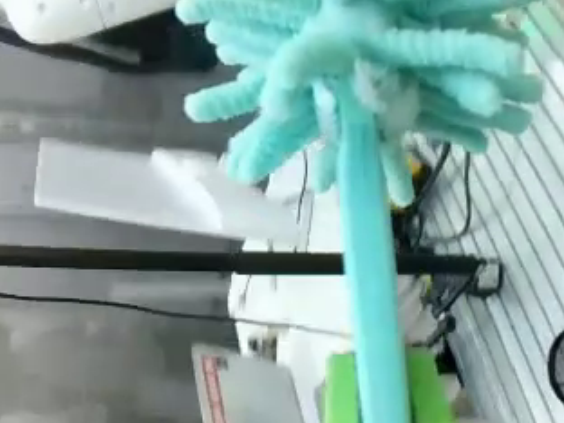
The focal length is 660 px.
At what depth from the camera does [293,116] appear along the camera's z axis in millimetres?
139

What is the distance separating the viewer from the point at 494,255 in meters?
0.762

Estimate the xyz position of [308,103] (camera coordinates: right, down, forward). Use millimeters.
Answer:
(5, -23, 138)

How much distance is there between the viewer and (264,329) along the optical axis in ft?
4.306

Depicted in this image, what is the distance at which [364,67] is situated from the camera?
12.8cm

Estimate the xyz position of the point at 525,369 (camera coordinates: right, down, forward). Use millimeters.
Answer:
(264, 176, 677)

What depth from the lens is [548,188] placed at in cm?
67.4

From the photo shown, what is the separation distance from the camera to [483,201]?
80.1 centimetres

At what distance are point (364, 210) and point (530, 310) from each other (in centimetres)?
61.7

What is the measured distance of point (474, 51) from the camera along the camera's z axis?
0.123 metres

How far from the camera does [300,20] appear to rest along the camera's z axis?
0.437 ft

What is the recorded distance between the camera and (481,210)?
798 millimetres

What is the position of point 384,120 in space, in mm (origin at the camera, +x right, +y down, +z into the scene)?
(20, -19, 132)
